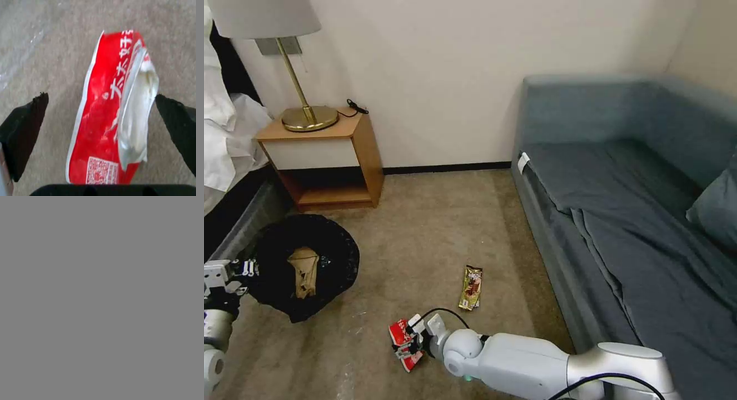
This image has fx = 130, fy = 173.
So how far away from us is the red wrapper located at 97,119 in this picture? About 15.0 centimeters
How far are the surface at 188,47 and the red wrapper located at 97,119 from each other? About 14.8 centimeters
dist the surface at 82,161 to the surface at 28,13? About 24.9 centimeters
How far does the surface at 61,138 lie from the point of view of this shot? About 17.9 centimeters
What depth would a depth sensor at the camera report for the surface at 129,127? About 13.3 centimeters
